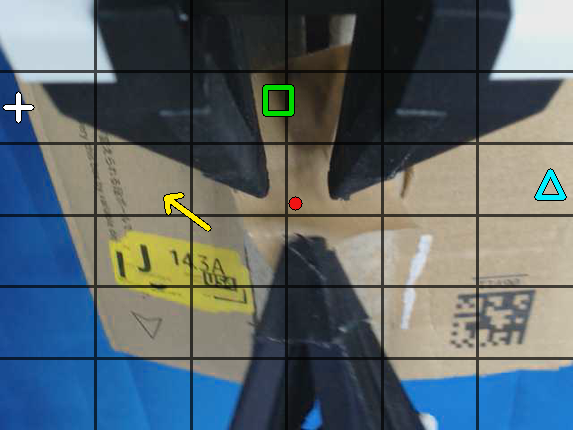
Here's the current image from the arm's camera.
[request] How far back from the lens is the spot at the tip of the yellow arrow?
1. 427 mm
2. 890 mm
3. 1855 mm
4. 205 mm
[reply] 4
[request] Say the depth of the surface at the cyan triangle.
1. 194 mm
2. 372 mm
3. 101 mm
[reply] 1
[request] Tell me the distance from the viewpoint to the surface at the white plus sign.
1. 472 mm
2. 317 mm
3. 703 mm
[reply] 2
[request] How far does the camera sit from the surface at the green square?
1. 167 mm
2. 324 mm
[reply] 1
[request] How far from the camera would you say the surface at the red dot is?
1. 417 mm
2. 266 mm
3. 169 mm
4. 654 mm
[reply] 3
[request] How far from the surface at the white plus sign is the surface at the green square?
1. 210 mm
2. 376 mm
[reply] 1
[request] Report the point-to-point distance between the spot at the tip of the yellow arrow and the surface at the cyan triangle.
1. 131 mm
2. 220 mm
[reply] 1
